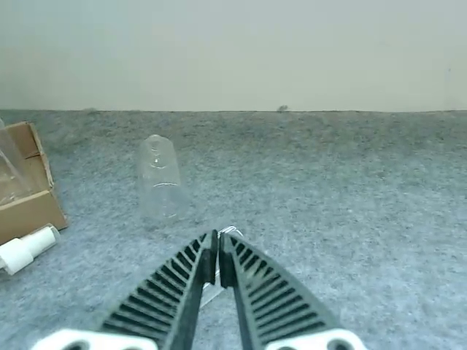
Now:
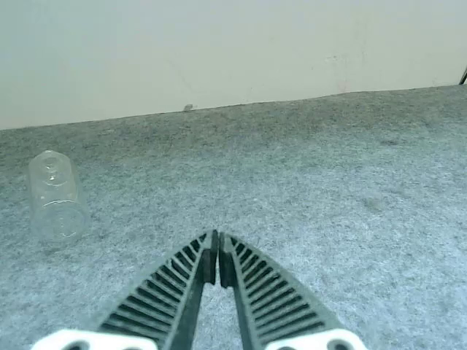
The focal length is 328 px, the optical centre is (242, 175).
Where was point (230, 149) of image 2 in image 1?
[324, 155]
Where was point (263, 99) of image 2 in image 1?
[360, 107]
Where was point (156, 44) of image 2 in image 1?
[263, 43]
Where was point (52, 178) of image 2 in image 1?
[156, 160]
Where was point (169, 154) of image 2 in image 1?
[262, 152]
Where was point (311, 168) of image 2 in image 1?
[412, 187]
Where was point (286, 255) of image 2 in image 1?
[382, 275]
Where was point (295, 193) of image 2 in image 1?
[393, 211]
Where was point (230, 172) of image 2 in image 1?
[324, 179]
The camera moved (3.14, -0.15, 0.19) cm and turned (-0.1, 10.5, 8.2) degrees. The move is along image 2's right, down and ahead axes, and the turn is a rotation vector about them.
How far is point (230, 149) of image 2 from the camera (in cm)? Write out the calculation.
Same point in image 1: (324, 155)
Lens distortion: small
Without the rotation = (324, 155) rotated by (0.1, -10.5, -8.2) degrees = (259, 148)
Parallax in x = 259 − 230 = 29 px
Pixels from centre = 259 − 242 = 17 px
Depth = (focal length × move right − pixels from centre × move ahead) ÷ parallax = (328 × 3.14 − 17 × 0.19) ÷ 29 = (1029.92 − 3.23) ÷ 29 = 1026.69 ÷ 29 = 35.4 cm
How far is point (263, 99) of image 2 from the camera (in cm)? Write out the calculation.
Same point in image 1: (360, 107)
Lens distortion: small
Without the rotation = (360, 107) rotated by (0.1, -10.5, -8.2) degrees = (286, 98)
Parallax in x = 286 − 263 = 23 px
Pixels from centre = 286 − 242 = 44 px
Depth = (focal length × move right − pixels from centre × move ahead) ÷ parallax = (328 × 3.14 − 44 × 0.19) ÷ 23 = (1029.92 − 8.36) ÷ 23 = 1021.56 ÷ 23 = 44.4 cm
